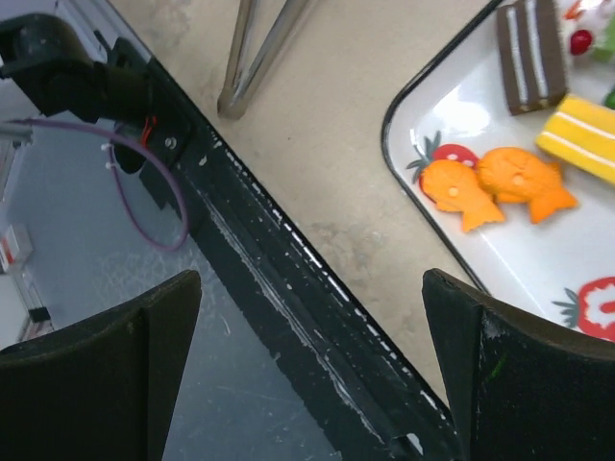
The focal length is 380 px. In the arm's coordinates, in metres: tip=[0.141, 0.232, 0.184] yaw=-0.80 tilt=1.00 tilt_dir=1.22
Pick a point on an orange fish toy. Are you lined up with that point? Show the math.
Orange fish toy: pixel (511, 173)
Where the gripper would land if it went straight down: (439, 249)
Offset right in the picture ~ 0.054 m
Offset up in the picture ~ 0.052 m
Picture right, in the arm's axes = (cos(yaw), sin(yaw)) = (cos(-0.80), sin(-0.80)) = (0.697, -0.717)
Picture up, in the arm's axes = (-sin(yaw), cos(yaw)) = (0.717, 0.697)
Move = offset right * picture right + offset up * picture up = 0.054 * (0.697, -0.717) + 0.052 * (0.717, 0.697) = (0.075, -0.002) m
Goal = tip + move = (0.141, 0.232) + (0.075, -0.002) = (0.216, 0.230) m
Distance to move = sqrt(0.075**2 + (-0.002)**2) = 0.075 m
Lined up (within 0.02 m)? 0.075 >= 0.02, so no
